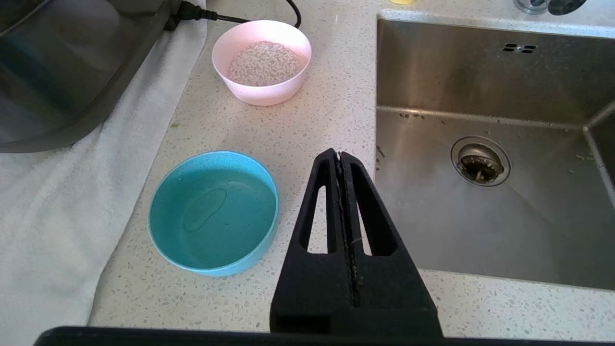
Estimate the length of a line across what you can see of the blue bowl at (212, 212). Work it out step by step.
Physical size ~ 11.7 cm
Edges: (151, 203), (275, 222)
Size in pixels = sqrt((275 - 151)**2 + (222 - 203)**2) = 125 px
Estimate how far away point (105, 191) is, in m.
0.338
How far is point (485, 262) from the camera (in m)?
0.404
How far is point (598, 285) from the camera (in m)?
0.385
